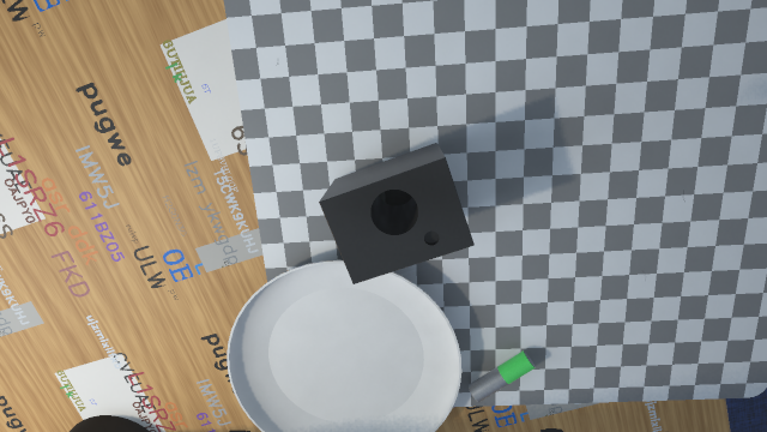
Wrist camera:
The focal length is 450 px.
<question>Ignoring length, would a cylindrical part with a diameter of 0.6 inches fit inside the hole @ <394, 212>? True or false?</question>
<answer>True</answer>
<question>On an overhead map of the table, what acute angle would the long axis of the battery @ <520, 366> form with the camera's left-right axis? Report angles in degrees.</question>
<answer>39</answer>
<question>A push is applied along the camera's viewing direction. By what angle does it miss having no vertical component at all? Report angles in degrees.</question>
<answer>73</answer>
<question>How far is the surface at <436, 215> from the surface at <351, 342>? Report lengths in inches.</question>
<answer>5.6</answer>
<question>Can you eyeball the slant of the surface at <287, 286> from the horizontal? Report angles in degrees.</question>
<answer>22</answer>
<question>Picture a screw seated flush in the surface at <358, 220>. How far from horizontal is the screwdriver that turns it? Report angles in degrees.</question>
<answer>90</answer>
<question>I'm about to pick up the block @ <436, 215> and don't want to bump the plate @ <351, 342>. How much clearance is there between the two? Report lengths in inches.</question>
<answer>0.2</answer>
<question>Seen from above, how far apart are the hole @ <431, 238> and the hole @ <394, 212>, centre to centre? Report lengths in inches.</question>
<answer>1.0</answer>
